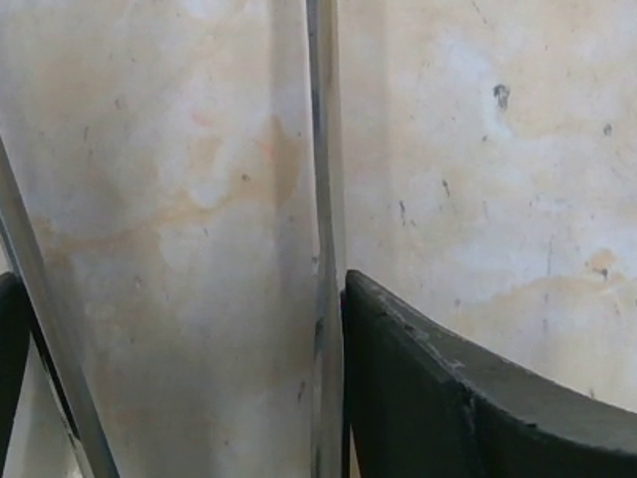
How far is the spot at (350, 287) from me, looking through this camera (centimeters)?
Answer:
14.2 centimeters
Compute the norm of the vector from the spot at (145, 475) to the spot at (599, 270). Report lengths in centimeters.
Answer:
11.1 centimeters
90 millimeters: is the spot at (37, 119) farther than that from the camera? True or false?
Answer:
true
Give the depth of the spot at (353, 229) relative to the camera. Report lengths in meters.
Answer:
0.159 meters
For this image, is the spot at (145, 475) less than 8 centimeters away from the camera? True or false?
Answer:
false
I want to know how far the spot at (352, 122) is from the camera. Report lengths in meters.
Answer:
0.162 meters
